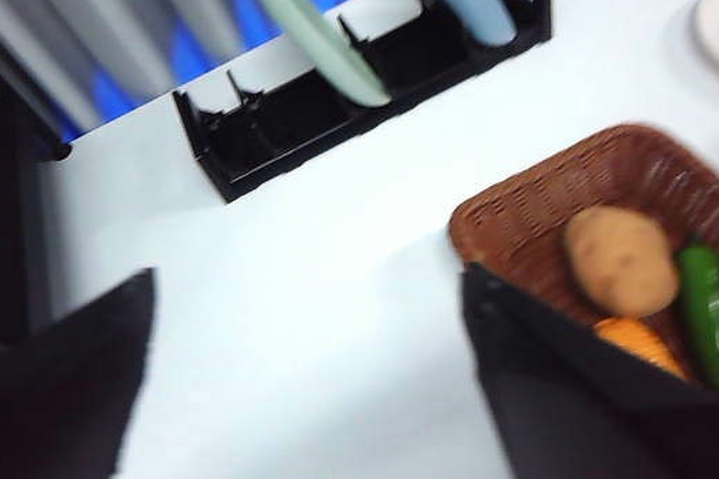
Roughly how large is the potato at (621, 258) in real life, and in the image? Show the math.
True span ≈ 8.3 cm
Edges: (606, 207), (638, 316)
Span in the image = √((638 - 606)² + (316 - 207)²) = 114 px
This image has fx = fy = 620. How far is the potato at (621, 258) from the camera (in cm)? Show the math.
Depth = focal length × true span / span in the image = 620 × 8.3 / 114 = 45.1 cm
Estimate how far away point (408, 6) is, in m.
0.815
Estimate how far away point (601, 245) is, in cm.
45.2
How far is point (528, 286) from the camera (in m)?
0.520
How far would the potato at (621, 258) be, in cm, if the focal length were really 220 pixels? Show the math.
Depth = focal length × true span / span in the image = 220 × 8.3 / 114 = 16.0 cm
